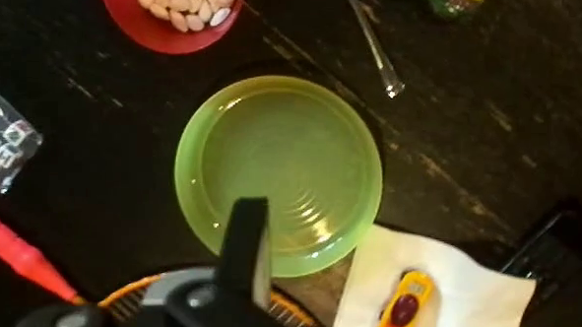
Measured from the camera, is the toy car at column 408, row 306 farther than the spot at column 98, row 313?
Yes
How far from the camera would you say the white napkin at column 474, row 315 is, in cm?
Depth: 68 centimetres.
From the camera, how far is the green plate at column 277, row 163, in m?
Roughly 0.67 metres.
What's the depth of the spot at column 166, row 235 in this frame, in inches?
28 inches or so.
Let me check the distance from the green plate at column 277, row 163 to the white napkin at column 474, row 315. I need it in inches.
About 9 inches, straight-line.
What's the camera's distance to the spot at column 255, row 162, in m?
0.67 metres, roughly.
